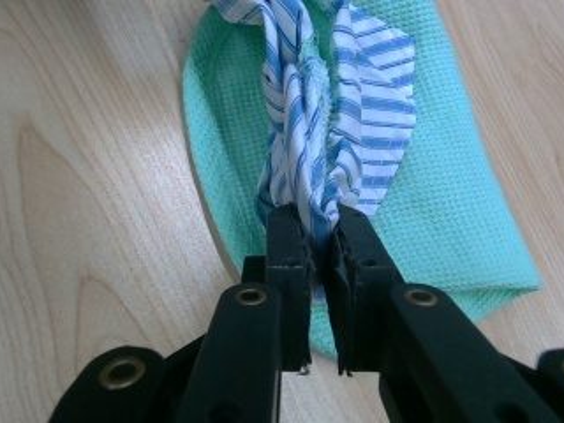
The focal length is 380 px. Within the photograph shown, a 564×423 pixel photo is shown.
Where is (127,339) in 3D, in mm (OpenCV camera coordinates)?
(-48, 40, 119)

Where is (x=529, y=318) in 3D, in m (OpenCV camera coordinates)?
(0.108, 0.046, 0.166)

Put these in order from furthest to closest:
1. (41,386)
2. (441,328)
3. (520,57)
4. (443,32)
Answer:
(520,57) > (443,32) > (41,386) > (441,328)

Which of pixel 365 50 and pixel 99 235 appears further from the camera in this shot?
pixel 365 50

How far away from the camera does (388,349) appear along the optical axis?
0.238 feet

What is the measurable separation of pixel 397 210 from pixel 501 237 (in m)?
0.047

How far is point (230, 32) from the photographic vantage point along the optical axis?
160mm

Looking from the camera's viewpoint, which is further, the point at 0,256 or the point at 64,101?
the point at 64,101

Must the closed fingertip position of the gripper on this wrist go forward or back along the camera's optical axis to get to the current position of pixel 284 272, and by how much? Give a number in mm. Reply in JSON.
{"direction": "back", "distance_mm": 38}

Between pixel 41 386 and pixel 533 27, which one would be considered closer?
pixel 41 386

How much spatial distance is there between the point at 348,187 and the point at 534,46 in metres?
0.201

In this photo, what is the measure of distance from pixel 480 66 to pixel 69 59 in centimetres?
19.8

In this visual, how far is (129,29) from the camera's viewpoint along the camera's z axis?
153mm

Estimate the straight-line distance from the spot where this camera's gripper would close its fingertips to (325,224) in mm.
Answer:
20

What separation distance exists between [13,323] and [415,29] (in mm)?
185

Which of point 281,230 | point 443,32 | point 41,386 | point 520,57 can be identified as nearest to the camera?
point 281,230

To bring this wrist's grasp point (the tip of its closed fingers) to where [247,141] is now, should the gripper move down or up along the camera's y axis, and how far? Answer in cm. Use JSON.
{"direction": "up", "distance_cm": 3.3}

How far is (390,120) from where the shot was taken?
0.143 m

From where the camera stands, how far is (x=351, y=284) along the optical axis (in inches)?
2.95

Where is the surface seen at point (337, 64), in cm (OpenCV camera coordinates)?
(1.7, -4.5, 11.6)

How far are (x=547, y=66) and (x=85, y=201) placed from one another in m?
0.254

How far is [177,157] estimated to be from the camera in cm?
14.2

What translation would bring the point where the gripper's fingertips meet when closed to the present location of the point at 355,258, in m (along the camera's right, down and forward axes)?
(0.006, 0.003, -0.036)

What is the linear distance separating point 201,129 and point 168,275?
0.185ft

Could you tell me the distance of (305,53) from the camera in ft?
0.323

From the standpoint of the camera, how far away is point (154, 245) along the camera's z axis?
0.427ft

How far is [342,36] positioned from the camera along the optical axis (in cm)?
12.5
